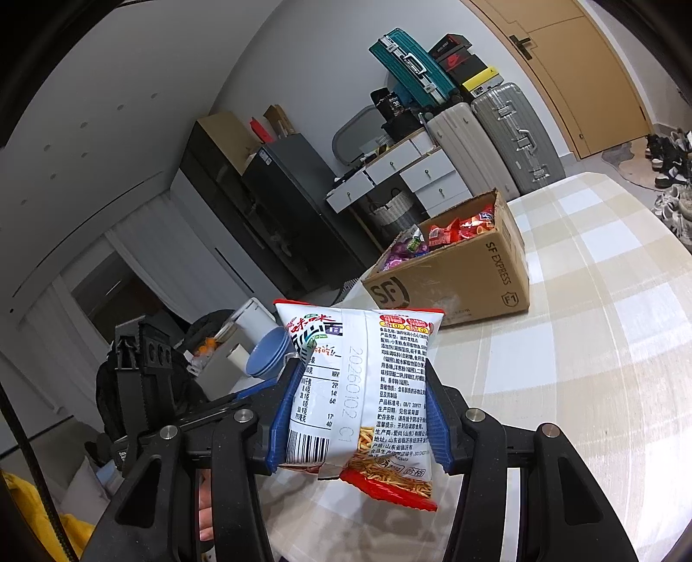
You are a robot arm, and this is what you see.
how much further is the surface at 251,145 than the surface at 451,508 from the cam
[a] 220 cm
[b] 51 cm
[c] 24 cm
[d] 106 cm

[a] 220 cm

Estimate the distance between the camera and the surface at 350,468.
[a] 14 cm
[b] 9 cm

[b] 9 cm

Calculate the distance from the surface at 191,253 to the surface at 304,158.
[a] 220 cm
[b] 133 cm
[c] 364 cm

[a] 220 cm

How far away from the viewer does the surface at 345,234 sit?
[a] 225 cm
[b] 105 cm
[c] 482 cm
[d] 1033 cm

[a] 225 cm

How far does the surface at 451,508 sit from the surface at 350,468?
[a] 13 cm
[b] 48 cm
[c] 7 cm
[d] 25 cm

[a] 13 cm

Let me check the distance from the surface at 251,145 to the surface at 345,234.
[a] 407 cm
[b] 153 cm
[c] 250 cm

[b] 153 cm

